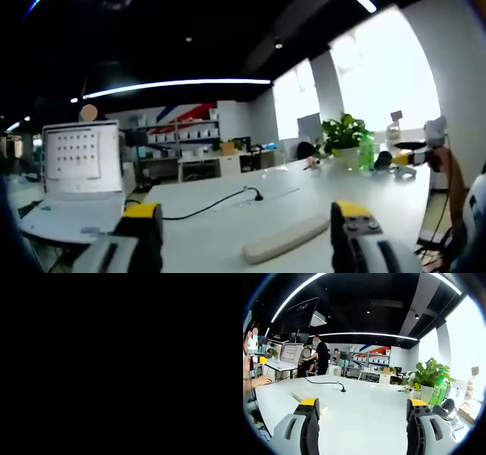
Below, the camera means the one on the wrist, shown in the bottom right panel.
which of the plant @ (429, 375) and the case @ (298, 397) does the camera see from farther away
My answer is the plant.
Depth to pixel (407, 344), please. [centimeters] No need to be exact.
Maybe 487 centimeters.
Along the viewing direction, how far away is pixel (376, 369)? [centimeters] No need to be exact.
336 centimeters or so.
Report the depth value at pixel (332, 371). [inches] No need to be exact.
143 inches or so.
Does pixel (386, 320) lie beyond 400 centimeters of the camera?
no
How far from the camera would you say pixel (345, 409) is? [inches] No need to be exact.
About 13 inches.
